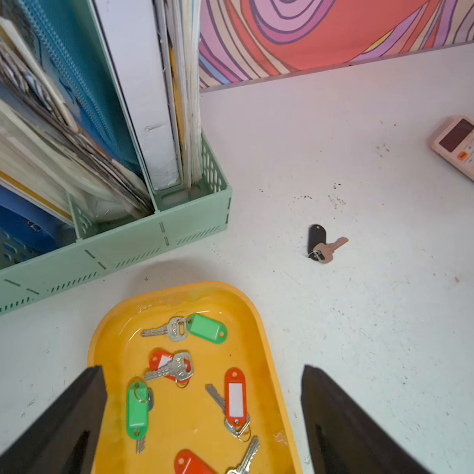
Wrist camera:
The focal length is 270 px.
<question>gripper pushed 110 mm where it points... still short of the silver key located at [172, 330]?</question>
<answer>yes</answer>
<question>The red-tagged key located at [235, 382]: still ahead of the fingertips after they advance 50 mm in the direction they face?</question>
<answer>yes</answer>
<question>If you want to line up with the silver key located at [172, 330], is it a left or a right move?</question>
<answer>Pretty sure it's left.</answer>
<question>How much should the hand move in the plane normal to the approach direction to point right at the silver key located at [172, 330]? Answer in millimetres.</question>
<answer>Go 33 mm left and 145 mm down.</answer>
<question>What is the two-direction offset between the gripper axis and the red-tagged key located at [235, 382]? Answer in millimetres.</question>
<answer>It's 37 mm right and 175 mm down.</answer>
